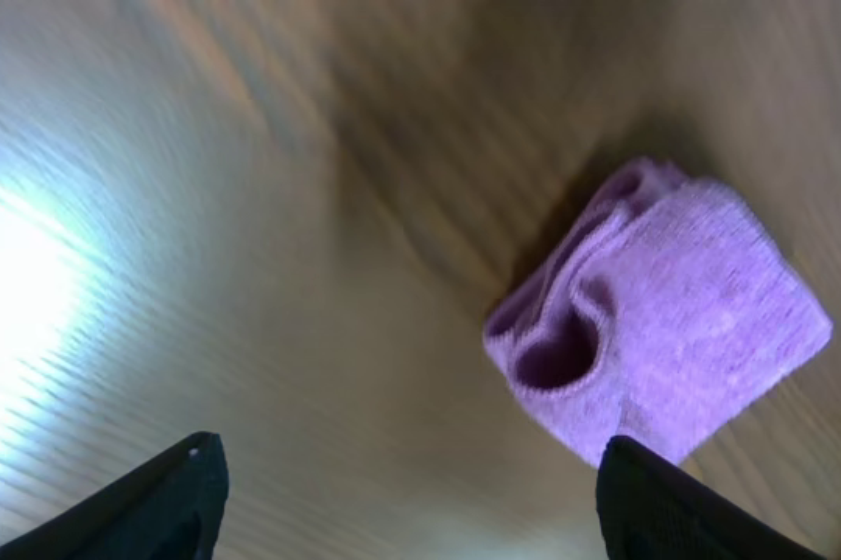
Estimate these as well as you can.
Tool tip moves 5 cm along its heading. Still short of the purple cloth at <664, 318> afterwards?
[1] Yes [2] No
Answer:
[1] Yes
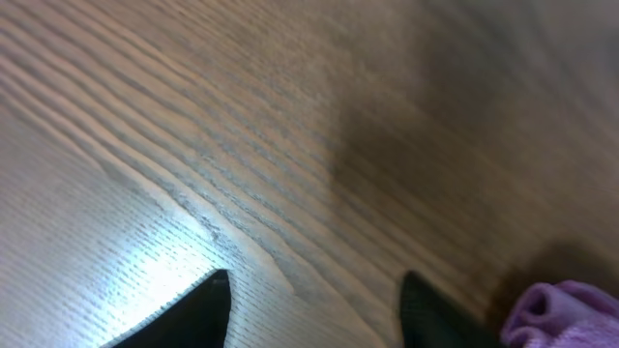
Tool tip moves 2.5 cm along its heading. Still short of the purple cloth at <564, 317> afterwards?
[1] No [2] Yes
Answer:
[2] Yes
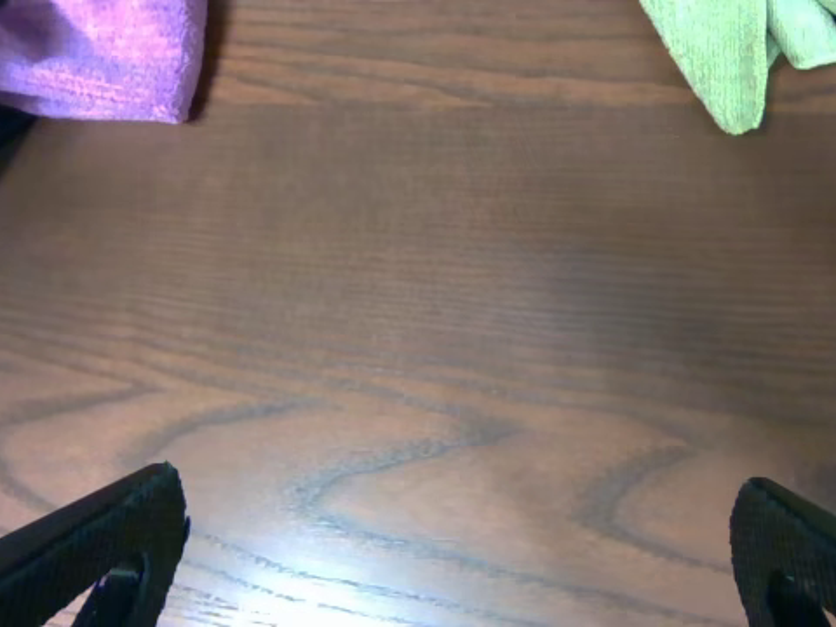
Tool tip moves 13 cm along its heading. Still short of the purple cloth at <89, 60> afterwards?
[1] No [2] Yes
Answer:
[2] Yes
